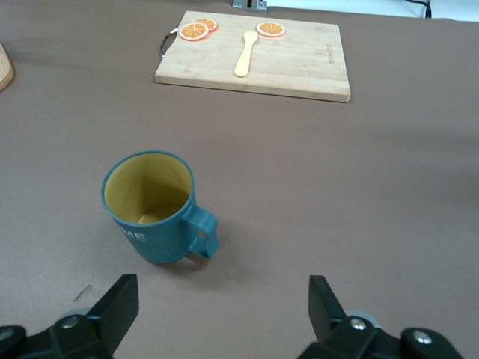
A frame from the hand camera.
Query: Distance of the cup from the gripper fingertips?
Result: roughly 197 mm
